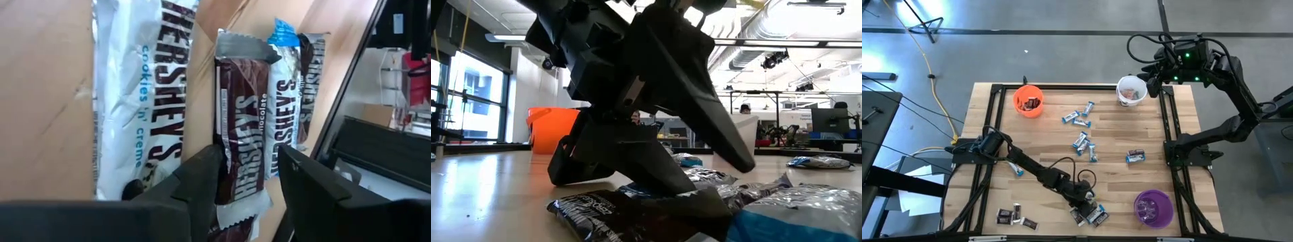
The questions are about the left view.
As viewed from the wrist camera, by how much is the dark brown chocolate bar at (241,136) above or below the gripper's line in centimetres? Reply in plain English.
0.8 centimetres up in the tool frame.

Estimate depth: the dark brown chocolate bar at (241,136). I need it in centimetres. Reply in plain English.
It's roughly 11.1 centimetres from the lens.

Sideways adjustment for the dark brown chocolate bar at (241,136) in centimetres? Reply in plain English.
It comes to 0.4 centimetres to the left.

